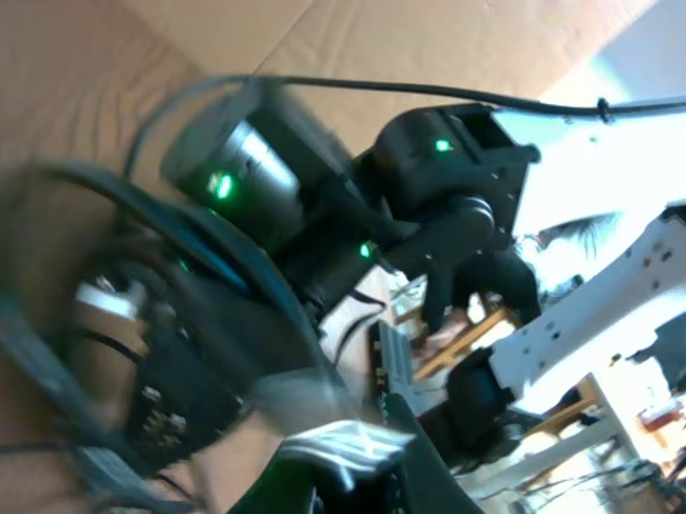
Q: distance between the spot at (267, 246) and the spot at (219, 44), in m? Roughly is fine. Close to 0.67 m.
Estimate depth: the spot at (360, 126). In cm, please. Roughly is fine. Roughly 87 cm from the viewpoint.
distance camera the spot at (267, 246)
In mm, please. About 224 mm from the camera.
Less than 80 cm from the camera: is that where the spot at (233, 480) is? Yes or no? Yes.
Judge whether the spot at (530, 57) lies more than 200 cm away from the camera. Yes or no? No.
